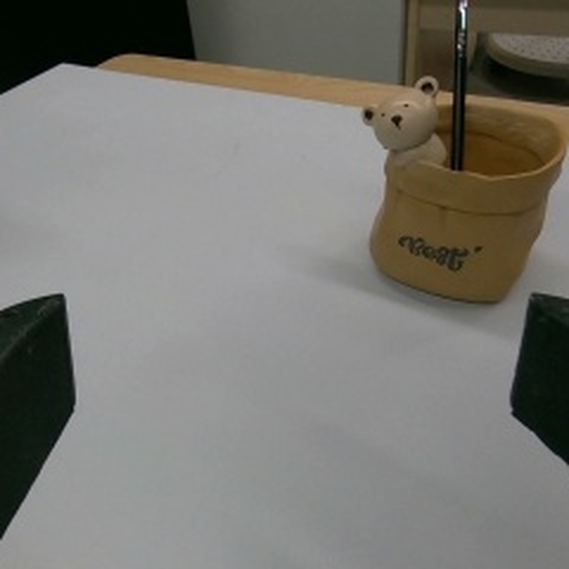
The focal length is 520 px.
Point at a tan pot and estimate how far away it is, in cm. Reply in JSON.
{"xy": [458, 226], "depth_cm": 23.3}
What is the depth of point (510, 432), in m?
0.211
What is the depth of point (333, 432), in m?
0.223
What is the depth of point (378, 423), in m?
0.223
